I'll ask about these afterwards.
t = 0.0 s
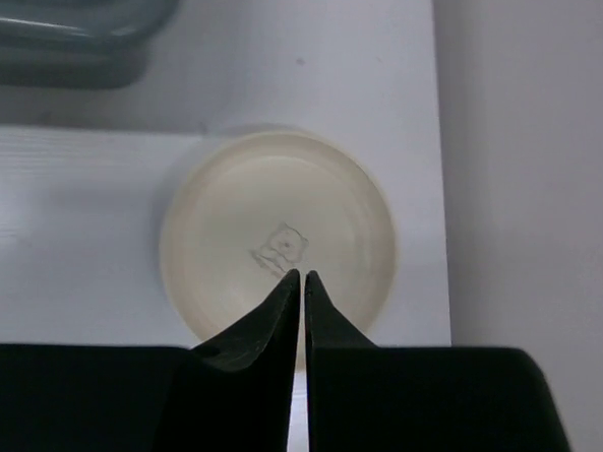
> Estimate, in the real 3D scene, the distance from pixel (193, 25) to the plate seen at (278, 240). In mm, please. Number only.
200
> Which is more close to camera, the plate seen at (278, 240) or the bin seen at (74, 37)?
bin
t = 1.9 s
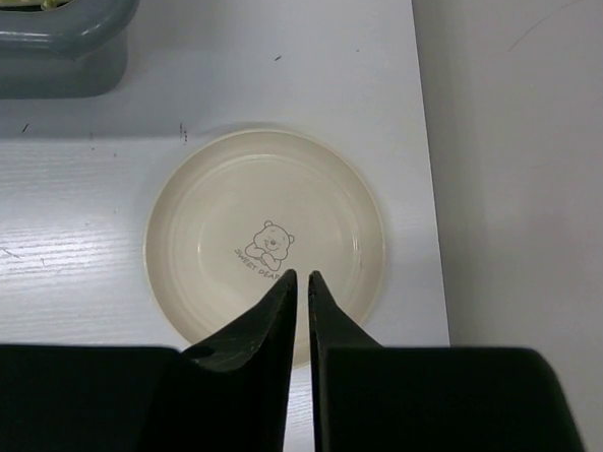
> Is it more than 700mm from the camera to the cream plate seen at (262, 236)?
no
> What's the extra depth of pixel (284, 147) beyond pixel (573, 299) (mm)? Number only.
83
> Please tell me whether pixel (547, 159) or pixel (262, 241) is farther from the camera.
pixel (262, 241)
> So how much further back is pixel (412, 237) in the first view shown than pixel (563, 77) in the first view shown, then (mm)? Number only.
92
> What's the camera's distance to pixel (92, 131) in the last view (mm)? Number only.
329
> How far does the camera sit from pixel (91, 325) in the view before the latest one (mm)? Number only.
313
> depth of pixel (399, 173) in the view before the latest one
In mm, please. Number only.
389
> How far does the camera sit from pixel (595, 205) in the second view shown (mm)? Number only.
258
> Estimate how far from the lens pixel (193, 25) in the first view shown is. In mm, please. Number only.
348
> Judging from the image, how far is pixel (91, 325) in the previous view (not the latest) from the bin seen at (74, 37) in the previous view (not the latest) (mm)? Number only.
214
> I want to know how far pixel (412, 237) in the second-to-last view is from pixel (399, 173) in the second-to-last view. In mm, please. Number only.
64
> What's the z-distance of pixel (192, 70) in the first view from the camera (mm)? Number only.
345
